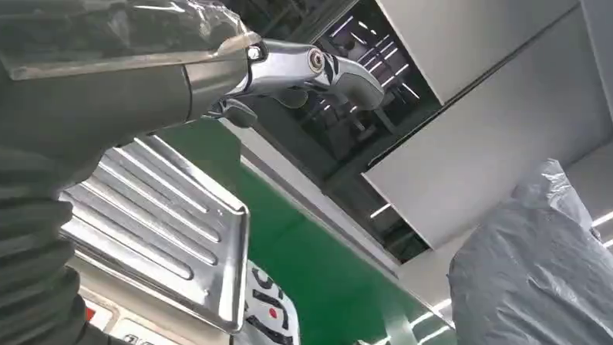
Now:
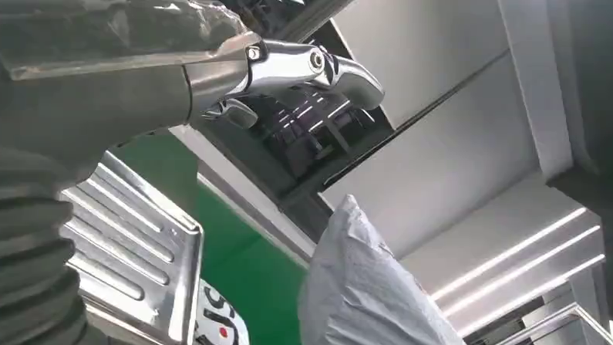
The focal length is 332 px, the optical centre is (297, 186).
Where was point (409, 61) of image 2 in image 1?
[458, 29]
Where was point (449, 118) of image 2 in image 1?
[503, 88]
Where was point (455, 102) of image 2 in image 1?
[510, 70]
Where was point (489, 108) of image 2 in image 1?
[551, 74]
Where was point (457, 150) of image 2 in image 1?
[513, 123]
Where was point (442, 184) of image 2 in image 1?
[496, 160]
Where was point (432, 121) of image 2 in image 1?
[484, 93]
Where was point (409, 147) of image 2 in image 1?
[459, 123]
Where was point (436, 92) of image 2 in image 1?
[488, 60]
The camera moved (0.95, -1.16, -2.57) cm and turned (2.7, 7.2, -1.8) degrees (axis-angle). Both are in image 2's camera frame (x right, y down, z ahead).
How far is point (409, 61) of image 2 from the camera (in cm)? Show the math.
Same point in image 1: (458, 29)
Lens distortion: small
Corrected for the turn = (458, 29) rotated by (-2.7, -7.2, 1.8) degrees = (411, 59)
Parallax in x = 411 - 409 = 2 px, too small to triangulate
Estimated depth: about 260.1 cm
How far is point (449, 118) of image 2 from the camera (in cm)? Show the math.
Same point in image 1: (503, 88)
Lens distortion: small
Corrected for the turn = (503, 88) rotated by (-2.7, -7.2, 1.8) degrees = (450, 116)
Parallax in y = 116 - 118 = -2 px, too small to triangulate
Estimated depth: about 283.2 cm
